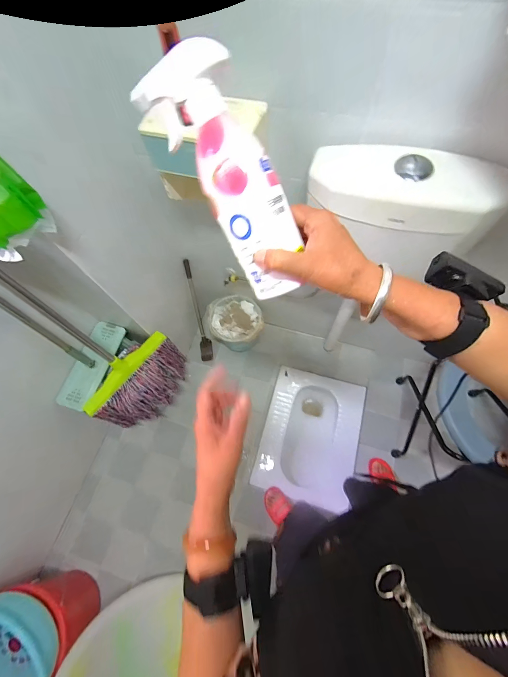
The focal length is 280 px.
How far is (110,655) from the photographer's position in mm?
907

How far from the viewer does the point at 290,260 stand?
25.9 cm

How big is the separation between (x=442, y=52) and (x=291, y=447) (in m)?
1.346

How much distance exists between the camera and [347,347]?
1.442 meters

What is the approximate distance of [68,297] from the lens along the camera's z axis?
1026 mm

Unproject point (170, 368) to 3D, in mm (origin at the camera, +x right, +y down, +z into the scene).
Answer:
(-330, 121, 1124)

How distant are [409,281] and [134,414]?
1058 millimetres

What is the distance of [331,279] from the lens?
0.875 feet

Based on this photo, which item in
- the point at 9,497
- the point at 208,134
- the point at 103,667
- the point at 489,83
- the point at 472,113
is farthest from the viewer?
the point at 9,497

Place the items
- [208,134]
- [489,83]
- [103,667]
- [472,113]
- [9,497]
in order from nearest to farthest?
[208,134]
[489,83]
[472,113]
[103,667]
[9,497]

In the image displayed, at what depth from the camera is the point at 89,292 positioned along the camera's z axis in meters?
1.045

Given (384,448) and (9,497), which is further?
(384,448)

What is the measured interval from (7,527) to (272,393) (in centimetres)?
115.8

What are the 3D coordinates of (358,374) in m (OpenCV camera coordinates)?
(0.525, 0.184, 1.430)

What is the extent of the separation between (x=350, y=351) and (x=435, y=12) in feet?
3.826

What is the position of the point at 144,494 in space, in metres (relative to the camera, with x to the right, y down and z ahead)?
(-0.504, 0.719, 1.306)

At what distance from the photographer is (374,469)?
48.38 inches

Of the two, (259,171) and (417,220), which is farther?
(417,220)

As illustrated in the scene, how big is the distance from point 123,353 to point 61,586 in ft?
2.610

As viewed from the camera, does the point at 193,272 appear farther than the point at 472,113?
Yes

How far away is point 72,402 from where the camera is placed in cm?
98.2

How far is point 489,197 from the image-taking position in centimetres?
51.3

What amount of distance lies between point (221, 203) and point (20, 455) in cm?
131.7
